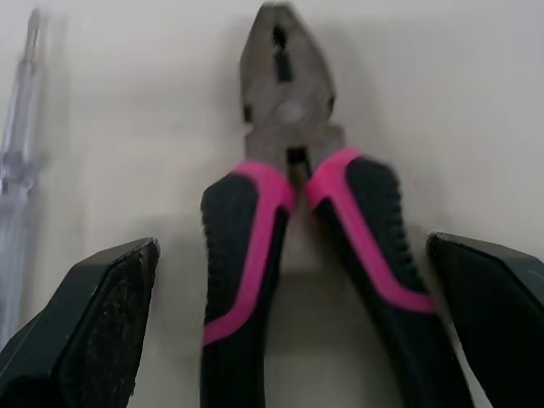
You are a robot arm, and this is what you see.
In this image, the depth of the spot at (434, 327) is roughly 3.3 in.
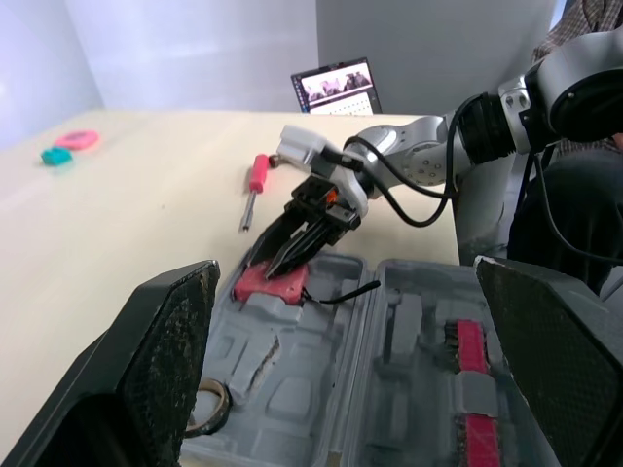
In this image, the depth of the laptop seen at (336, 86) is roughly 41.6 in.
